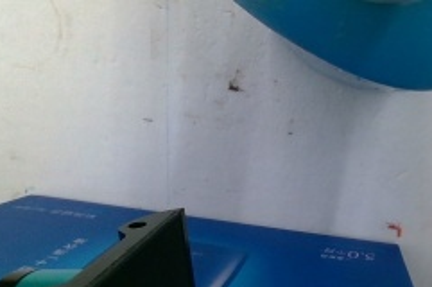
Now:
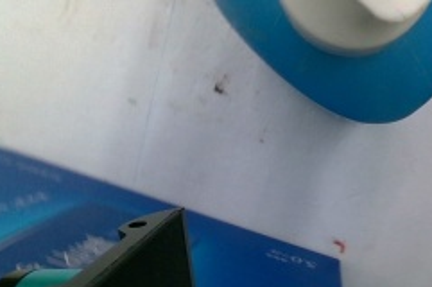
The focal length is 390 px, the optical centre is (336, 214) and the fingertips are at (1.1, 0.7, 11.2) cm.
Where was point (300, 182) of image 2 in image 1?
[340, 169]
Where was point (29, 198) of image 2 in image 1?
[66, 243]
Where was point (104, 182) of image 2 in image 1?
[139, 210]
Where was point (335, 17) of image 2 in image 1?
out of view
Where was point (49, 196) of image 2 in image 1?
[86, 237]
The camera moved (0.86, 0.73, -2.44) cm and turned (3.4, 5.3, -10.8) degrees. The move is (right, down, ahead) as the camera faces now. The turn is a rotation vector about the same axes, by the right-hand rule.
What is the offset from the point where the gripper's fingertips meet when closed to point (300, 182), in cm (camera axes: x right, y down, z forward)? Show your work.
Same point in image 1: (340, 169)
Lens distortion: small
Corrected for the turn = (340, 169) rotated by (-3.4, -5.3, 10.8) degrees = (310, 190)
Parallax in x = 310 - 300 = 10 px
Pixels from centre = 310 - 336 = -26 px
Depth = (focal length * move right - pixels from centre * move ahead) / parallax = (390 * 0.86 - (-26) * (-2.44)) / 10 = (335.4 - 63.44) / 10 = 271.96 / 10 = 27.2 cm
Right of the camera = (x - centre x) * depth / focal length = (300 - 336) * 27.2 / 390 = -2.5 cm
Down from the camera = (y - centre y) * depth / focal length = (182 - 214) * 27.2 / 390 = -2.2 cm
Offset = (right, down, depth) - fingertips = (-2.5, -2.2, 27.2) - (1.1, 0.7, 11.2) = (-3.6, -2.9, 16.0) cm
Between the fingers? no
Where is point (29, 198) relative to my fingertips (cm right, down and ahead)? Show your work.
Same point in image 1: (66, 243)
Lens distortion: small
Corrected for the turn = (66, 243) rotated by (-3.4, -5.3, 10.8) degrees = (5, 211)
Parallax in x = 5 - 29 = -24 px
Pixels from centre = 5 - 336 = -331 px
Depth = (focal length * move right - pixels from centre * move ahead) / parallax = (390 * 0.86 - (-331) * (-2.44)) / (-24) = (335.4 - 807.64) / (-24) = -472.24 / (-24) = 19.7 cm
Right of the camera ~ -15.7 cm
Down from the camera ~ -0.8 cm
Offset = (right, down, depth) - fingertips = (-15.7, -0.8, 19.7) - (1.1, 0.7, 11.2) = (-16.8, -1.5, 8.5) cm
Between the fingers? no
